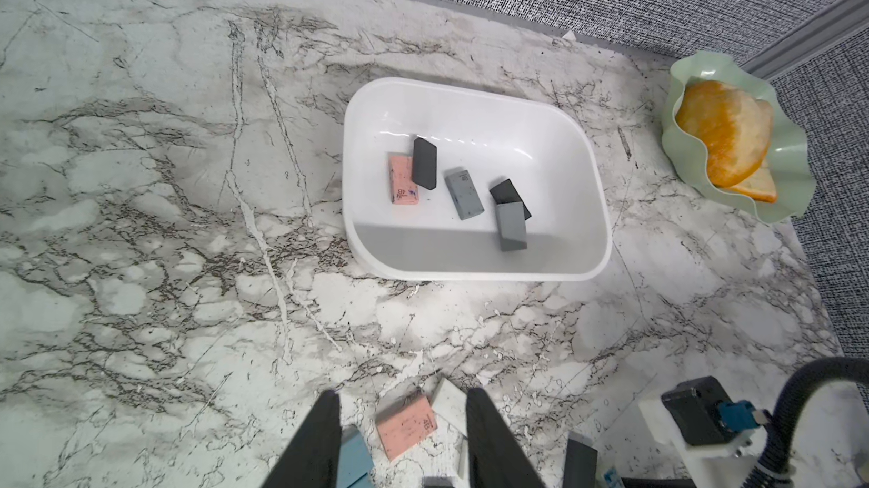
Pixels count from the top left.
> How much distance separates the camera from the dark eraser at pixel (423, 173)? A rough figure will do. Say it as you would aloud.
Thirteen inches.
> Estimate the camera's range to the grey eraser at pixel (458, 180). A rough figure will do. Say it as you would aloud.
Fourteen inches.
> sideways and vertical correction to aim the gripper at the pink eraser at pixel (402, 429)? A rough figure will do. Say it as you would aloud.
Right by zero inches, down by seven inches.
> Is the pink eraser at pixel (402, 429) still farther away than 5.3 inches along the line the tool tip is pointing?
No.
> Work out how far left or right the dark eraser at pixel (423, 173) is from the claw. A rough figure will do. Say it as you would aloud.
Right by one inch.
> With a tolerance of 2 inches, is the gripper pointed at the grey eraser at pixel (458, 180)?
No.
